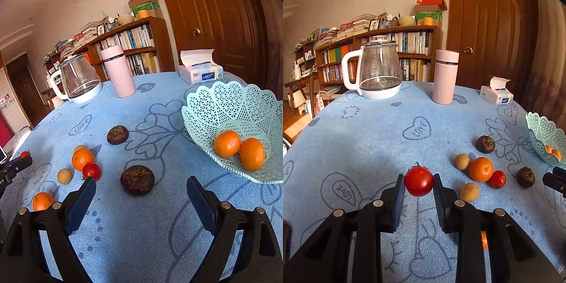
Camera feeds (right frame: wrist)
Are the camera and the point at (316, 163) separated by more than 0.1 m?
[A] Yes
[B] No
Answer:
[A]
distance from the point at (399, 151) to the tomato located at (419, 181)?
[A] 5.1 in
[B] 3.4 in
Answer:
[A]
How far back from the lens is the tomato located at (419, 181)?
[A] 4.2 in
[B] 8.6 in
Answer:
[A]
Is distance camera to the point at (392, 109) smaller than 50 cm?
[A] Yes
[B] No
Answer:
[A]
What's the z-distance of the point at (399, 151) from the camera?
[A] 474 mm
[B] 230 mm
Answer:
[B]
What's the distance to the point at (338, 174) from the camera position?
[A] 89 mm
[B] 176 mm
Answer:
[B]
